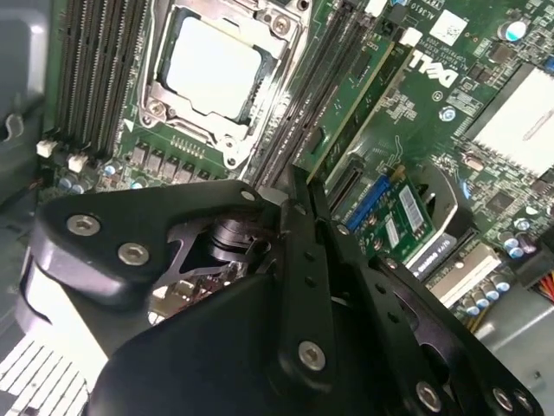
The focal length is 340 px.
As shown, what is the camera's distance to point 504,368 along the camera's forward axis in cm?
9.2

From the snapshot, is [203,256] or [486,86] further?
[486,86]

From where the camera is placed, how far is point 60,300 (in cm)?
7.0

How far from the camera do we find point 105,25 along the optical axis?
0.588ft

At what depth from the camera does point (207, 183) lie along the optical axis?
11.4cm

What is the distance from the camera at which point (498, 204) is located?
0.204 metres

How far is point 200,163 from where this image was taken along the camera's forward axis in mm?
216

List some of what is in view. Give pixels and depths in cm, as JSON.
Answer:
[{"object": "silver square processor socket", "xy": [212, 70], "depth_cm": 17.9}]

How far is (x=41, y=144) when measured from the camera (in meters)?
0.204

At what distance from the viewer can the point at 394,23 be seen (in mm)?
147

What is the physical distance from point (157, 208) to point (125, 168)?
0.153 m

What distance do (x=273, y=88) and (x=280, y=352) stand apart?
15.0cm

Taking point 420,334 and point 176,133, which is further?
point 176,133

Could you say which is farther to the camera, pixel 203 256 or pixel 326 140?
pixel 326 140

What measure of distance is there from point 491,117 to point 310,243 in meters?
0.128

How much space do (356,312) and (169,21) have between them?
0.163 metres

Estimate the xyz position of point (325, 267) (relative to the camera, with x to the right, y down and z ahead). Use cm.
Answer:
(1.4, 1.7, 9.6)

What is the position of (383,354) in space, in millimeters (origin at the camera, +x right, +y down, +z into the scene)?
(24, 32, 74)
